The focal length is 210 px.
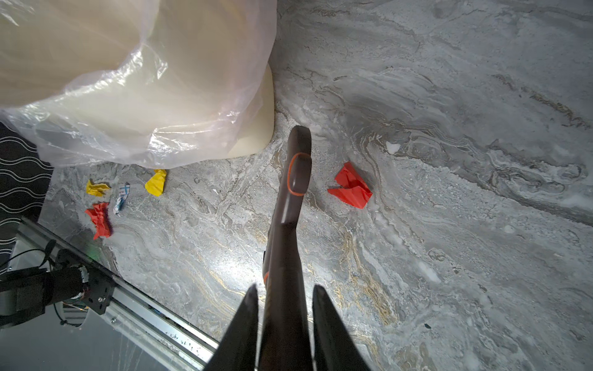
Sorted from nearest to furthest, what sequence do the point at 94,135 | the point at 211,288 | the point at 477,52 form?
the point at 94,135, the point at 477,52, the point at 211,288

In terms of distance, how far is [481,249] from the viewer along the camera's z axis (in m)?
0.283

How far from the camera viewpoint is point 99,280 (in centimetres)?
46.8

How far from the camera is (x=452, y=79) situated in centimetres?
31.6

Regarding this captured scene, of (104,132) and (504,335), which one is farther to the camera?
(504,335)

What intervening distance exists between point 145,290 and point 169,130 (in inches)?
15.70

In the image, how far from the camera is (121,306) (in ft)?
1.496

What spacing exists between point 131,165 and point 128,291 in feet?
0.868

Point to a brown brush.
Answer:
[296,179]

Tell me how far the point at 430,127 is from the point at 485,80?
94mm

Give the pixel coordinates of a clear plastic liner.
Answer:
(128,128)

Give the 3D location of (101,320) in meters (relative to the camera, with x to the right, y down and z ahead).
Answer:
(-0.409, 0.291, 0.462)

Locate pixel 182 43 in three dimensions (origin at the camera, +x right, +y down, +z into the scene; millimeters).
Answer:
(-74, -92, 149)

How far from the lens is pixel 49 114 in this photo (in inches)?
6.56

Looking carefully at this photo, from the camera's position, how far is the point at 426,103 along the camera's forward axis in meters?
0.323

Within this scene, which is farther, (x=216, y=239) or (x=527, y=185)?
(x=216, y=239)

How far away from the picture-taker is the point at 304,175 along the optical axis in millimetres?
124

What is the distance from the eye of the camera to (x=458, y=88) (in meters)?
0.313

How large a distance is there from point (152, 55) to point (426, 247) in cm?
37.6
